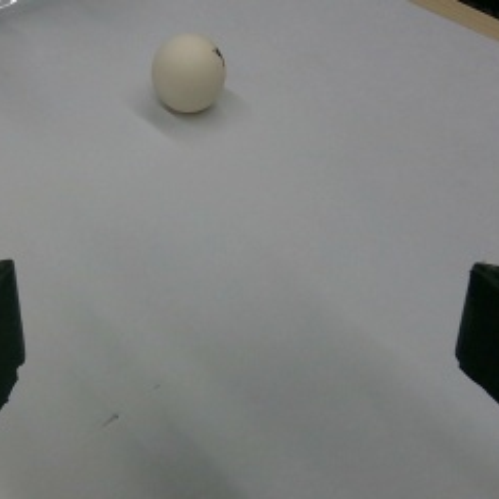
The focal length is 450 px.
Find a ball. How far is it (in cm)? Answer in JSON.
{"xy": [188, 71], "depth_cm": 22.8}
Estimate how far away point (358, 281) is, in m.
0.199
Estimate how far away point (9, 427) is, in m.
0.150
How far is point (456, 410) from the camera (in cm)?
16.9
